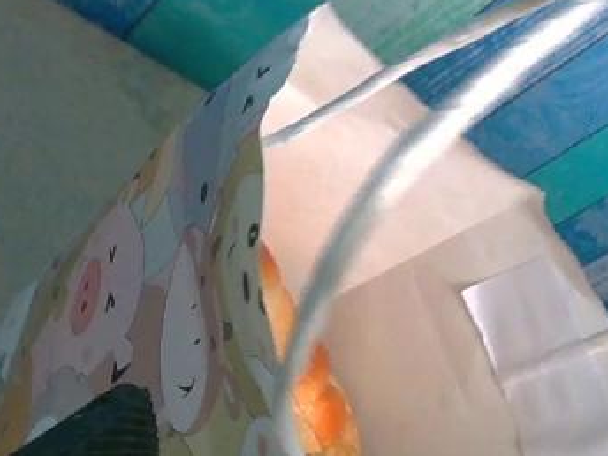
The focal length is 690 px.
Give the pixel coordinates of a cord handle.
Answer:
[418, 133]

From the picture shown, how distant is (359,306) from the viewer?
0.318m

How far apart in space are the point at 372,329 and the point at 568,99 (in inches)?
15.18

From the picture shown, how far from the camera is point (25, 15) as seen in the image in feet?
1.575

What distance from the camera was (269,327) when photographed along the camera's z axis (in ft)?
0.446

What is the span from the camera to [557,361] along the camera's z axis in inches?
9.53

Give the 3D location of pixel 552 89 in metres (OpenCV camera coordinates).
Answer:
(0.221, -0.123, 0.584)

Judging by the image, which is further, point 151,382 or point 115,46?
point 115,46

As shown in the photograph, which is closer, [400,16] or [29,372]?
[29,372]

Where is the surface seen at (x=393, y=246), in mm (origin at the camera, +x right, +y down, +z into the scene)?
(39, 8, 295)

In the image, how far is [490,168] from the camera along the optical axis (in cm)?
24.4

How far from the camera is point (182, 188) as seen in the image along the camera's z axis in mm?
211

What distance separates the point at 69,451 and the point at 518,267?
8.10 inches

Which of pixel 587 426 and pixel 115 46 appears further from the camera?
pixel 115 46

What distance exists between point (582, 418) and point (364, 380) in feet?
0.342

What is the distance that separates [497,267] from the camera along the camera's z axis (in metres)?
0.262

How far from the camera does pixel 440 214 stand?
0.895 feet

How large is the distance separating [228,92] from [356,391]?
0.542 ft
